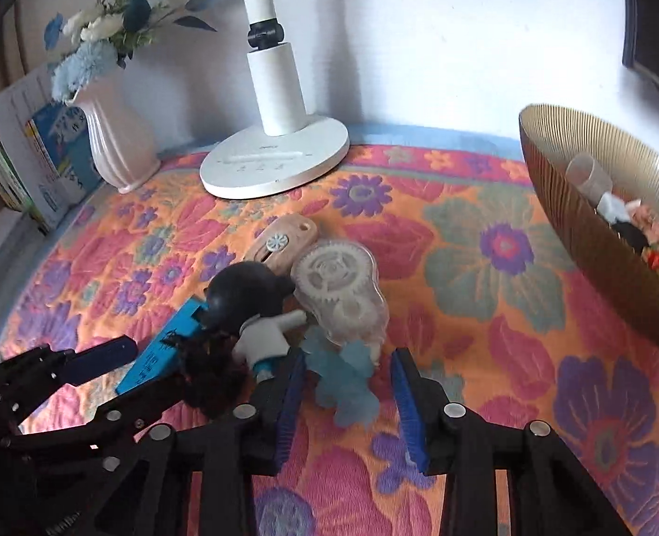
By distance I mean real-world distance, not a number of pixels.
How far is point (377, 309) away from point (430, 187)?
5.12 inches

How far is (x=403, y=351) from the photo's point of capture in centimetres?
11.0

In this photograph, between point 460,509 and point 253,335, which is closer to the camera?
point 460,509

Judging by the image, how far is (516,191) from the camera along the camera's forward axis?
20.3 centimetres

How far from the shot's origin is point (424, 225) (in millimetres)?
190

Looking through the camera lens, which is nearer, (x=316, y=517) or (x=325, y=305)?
(x=316, y=517)

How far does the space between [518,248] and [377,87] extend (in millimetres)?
260

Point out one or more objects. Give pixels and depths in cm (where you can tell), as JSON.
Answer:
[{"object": "beige case", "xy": [283, 243], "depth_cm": 18.0}, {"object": "ribbed bowl", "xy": [590, 278], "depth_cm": 11.5}, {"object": "clear gear case", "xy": [339, 290]}, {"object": "dark-headed figurine", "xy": [253, 311], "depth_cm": 13.5}]

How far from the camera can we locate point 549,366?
0.111 m

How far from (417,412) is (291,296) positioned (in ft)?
0.314

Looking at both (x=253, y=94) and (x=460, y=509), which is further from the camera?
(x=253, y=94)

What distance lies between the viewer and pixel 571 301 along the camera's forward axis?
0.432ft

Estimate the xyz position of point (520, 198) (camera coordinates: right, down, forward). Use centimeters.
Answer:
(15.6, -5.9, 19.7)

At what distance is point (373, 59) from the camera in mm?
276

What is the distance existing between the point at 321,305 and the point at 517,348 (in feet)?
0.345

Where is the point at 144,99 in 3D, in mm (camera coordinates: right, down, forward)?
(-316, -288, 354)

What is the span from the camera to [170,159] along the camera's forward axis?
0.342m

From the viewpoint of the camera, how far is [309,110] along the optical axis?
0.347m
